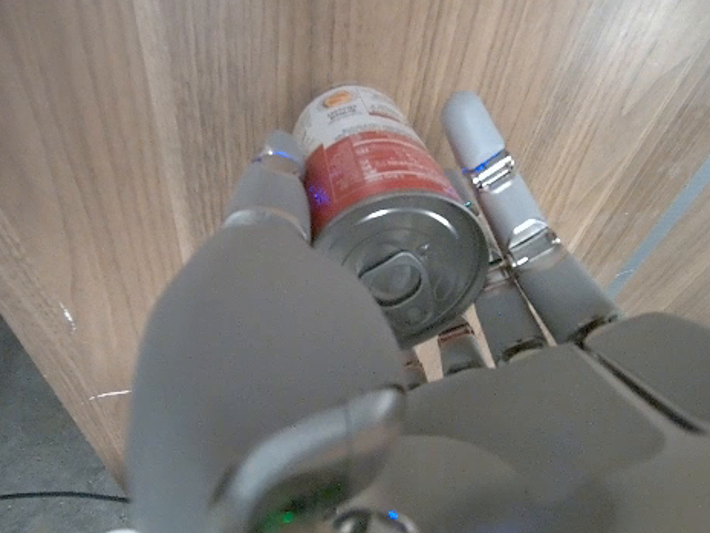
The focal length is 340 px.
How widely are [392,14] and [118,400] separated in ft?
1.072

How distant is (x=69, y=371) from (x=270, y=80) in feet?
0.815

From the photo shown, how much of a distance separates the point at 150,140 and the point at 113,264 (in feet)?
0.264

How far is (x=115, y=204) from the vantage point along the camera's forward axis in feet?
0.621

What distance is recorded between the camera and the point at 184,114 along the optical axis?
0.169m

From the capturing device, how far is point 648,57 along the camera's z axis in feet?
0.605

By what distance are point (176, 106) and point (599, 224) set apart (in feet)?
0.943

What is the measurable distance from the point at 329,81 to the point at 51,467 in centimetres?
96.0

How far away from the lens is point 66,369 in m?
0.260

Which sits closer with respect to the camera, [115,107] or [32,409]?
[115,107]

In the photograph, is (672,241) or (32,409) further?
(32,409)

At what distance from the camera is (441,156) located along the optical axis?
0.661 feet

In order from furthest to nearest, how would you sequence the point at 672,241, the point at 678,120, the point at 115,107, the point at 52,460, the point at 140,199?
1. the point at 52,460
2. the point at 672,241
3. the point at 678,120
4. the point at 140,199
5. the point at 115,107

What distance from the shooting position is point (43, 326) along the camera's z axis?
0.232 meters

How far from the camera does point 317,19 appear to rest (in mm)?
154

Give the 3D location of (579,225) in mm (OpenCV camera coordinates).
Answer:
(171, -28, 251)

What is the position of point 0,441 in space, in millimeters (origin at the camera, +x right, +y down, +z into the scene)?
(-755, 346, 750)

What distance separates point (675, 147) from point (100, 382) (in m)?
0.447

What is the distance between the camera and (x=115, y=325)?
0.786 feet

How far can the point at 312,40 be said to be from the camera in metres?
0.158

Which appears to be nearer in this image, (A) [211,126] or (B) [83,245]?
(A) [211,126]

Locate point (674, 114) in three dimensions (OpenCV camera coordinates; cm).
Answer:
(20.1, -8.8, 20.8)

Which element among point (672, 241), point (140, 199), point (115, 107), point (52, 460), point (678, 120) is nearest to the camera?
point (115, 107)
